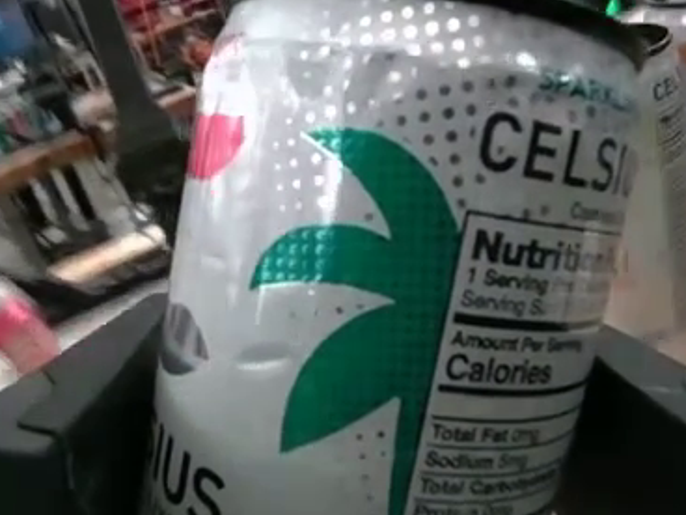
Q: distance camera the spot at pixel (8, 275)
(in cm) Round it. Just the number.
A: 57
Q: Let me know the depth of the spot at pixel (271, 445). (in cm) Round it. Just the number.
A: 7
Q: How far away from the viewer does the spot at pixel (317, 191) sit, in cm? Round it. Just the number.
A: 6
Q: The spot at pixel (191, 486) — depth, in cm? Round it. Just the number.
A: 7
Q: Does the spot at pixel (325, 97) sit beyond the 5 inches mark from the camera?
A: Nope.
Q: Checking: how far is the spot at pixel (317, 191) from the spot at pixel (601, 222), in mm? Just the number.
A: 34
